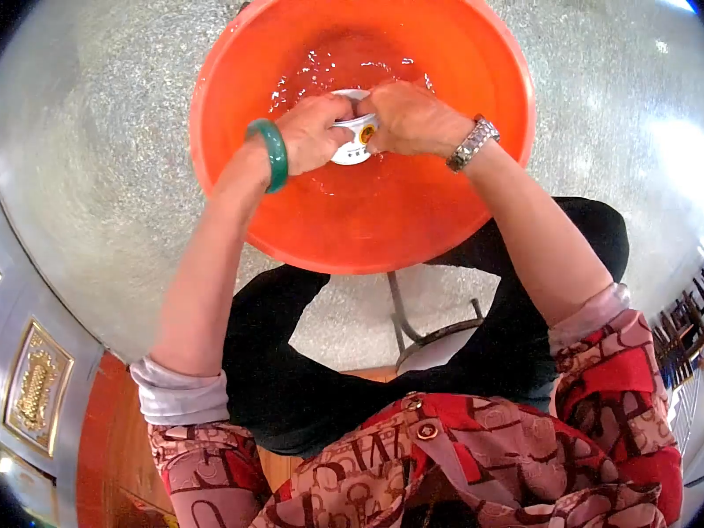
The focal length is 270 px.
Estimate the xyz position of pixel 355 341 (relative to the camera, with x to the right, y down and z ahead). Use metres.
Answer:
(0.013, 0.269, 0.923)

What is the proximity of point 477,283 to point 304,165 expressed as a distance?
2.310ft

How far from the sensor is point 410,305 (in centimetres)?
77.8

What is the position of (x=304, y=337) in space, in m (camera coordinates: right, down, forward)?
(-0.161, 0.249, 0.891)

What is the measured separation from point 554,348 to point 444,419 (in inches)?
5.07

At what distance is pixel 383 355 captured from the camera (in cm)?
100.3

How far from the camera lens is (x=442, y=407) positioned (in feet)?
0.50

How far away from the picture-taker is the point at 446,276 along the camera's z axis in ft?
2.37

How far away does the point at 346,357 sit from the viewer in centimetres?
99.7

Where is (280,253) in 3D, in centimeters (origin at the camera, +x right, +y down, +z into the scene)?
(-7.7, -1.2, 28.7)

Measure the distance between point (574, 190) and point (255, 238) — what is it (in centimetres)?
75.6

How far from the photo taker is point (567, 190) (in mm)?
522

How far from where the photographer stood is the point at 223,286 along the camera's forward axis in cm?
19.2

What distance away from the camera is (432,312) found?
824 mm

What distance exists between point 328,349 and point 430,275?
474 mm

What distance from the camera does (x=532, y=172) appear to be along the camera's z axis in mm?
499
